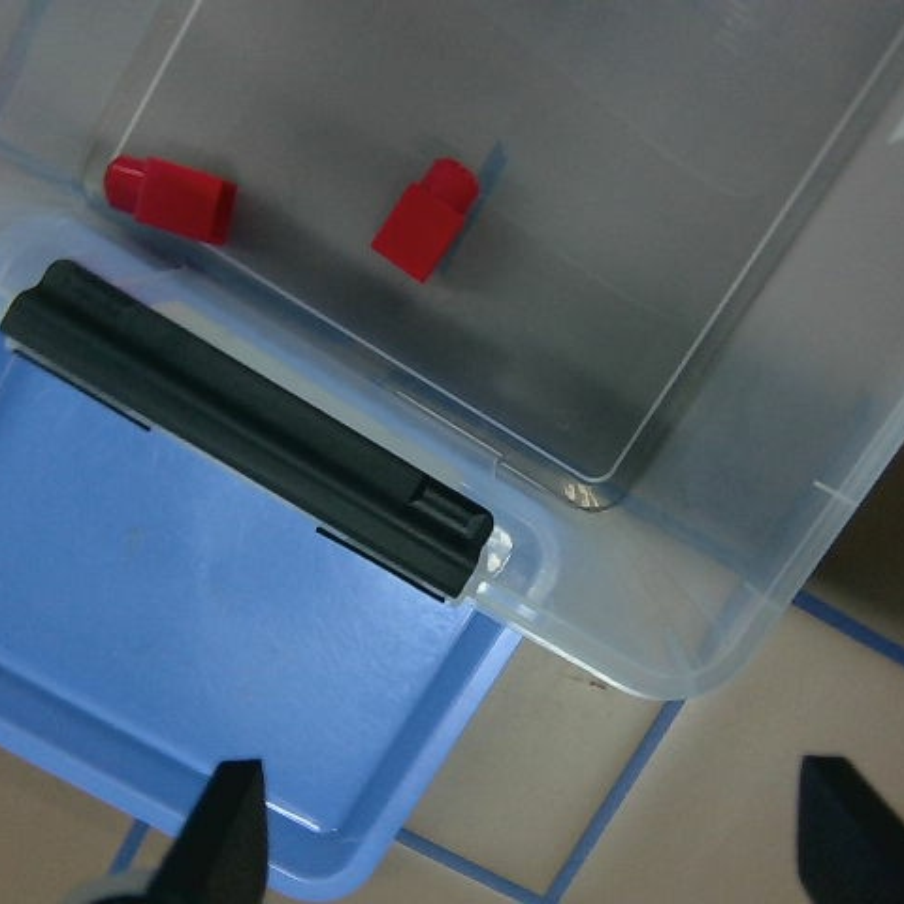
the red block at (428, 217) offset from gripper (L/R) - 31 millimeters left
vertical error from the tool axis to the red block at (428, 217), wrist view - 143 millimeters up
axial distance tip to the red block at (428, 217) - 270 millimeters
